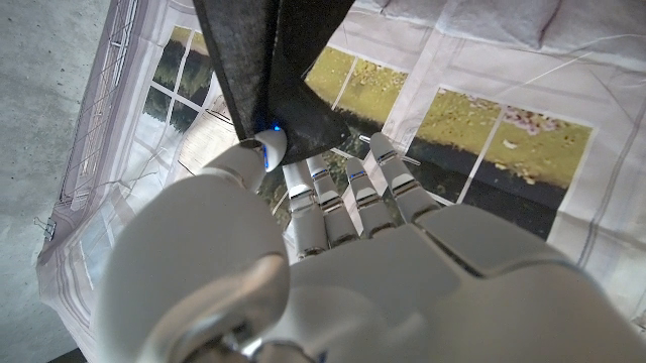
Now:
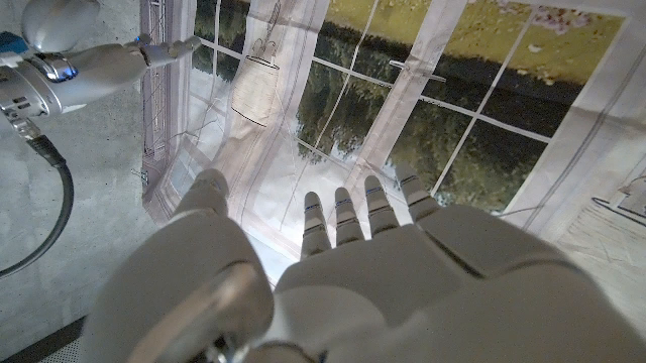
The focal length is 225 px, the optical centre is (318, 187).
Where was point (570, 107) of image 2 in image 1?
[557, 211]
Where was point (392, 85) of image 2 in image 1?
[361, 161]
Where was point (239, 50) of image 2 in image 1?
[199, 103]
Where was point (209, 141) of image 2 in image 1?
[143, 196]
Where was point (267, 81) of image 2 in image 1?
[224, 137]
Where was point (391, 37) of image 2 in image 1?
[361, 113]
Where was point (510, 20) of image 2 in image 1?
[481, 114]
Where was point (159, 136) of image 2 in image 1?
[85, 182]
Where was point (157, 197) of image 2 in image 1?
[57, 259]
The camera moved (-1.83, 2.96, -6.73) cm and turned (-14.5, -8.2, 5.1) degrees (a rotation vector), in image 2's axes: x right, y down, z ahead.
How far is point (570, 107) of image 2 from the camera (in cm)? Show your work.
Same point in image 1: (557, 211)
Lens distortion: small, but non-square pixels can throw off triangulation
Depth by eye ≈ 24.2 cm
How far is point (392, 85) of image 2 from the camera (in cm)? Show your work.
Same point in image 1: (361, 161)
Lens distortion: small, but non-square pixels can throw off triangulation
Depth by eye ≈ 33.3 cm
